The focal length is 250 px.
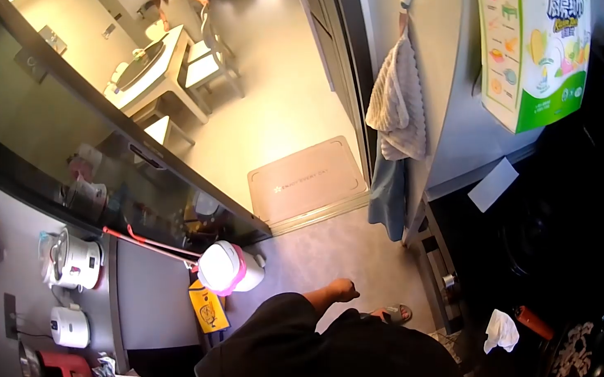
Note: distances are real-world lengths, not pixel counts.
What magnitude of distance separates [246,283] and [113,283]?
0.825 m

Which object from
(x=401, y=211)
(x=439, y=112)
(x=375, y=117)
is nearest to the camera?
(x=439, y=112)

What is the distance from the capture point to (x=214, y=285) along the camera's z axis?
48.33 inches

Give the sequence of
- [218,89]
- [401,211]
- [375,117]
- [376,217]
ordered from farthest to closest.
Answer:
1. [218,89]
2. [376,217]
3. [401,211]
4. [375,117]

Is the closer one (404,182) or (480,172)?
(480,172)

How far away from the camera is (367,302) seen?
130.1cm

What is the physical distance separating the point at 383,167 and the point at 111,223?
1365 mm

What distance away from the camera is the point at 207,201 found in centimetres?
156.8

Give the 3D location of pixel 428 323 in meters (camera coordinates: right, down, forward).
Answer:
(0.697, 0.732, 1.109)

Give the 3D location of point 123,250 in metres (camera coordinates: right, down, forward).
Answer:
(-0.955, 0.323, 1.077)

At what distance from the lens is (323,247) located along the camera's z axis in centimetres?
149.9

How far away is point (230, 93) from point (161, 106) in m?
0.723

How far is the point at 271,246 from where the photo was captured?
5.205 ft

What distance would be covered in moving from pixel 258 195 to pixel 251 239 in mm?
325

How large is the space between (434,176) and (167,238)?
1.627 m

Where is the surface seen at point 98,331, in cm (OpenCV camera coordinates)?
(-103.1, 71.4, 80.6)

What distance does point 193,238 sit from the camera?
5.287 ft

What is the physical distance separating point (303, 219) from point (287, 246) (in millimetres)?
206

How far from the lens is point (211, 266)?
4.105 ft

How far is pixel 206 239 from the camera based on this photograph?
162.4 cm

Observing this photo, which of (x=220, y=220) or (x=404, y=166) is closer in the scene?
(x=404, y=166)

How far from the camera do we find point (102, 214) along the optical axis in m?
1.055

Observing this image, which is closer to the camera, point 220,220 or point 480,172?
point 480,172
